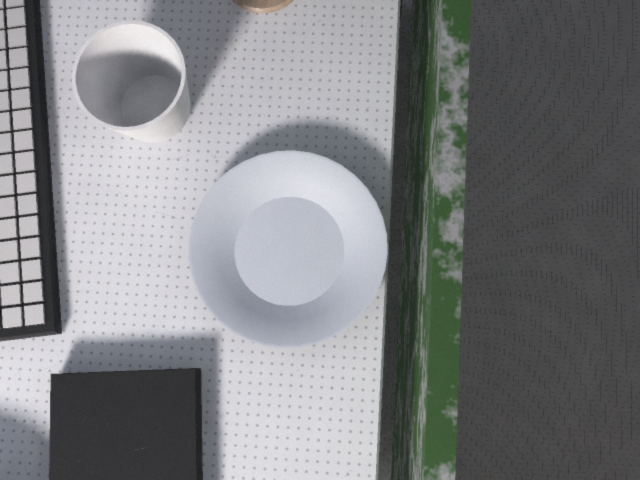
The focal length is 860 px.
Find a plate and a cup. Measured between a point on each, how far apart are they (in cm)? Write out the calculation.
Plate: at (287, 249), depth ≈ 72.9 cm
Cup: at (133, 81), depth ≈ 76.0 cm
Gap across the image ≈ 20.2 cm
Depth gap = 76.0 - 72.9 = 3.1 cm
Distance = √(gap across the image² + depth gap²) = √(20.2² + 3.1²) = 20.4 cm
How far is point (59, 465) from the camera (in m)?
0.69
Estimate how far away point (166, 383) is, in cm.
69.8
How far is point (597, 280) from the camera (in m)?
1.40
